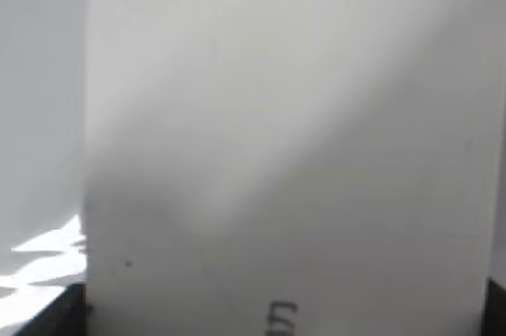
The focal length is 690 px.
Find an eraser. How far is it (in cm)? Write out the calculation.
Location: (296, 192)
Endpoints: (84, 227), (491, 236)
Span in the image = √((491 - 84)² + (236 - 227)²) = 407 px
Physical span ≈ 5.9 cm
Depth = focal length · physical span / span in the image = 690 · 5.9 / 407 = 10.0 cm
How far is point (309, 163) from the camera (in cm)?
9.8
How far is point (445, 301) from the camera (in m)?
0.101
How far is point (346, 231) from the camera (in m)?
0.099
